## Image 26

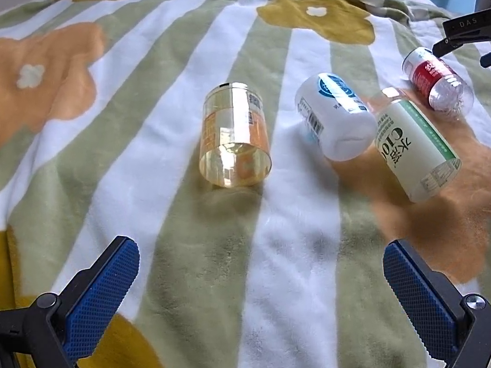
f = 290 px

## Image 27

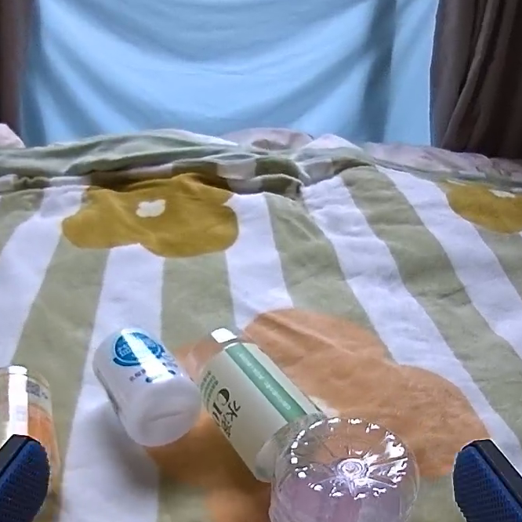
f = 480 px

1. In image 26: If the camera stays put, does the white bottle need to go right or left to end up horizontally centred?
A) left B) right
A)
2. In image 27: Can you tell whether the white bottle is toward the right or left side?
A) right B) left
B)
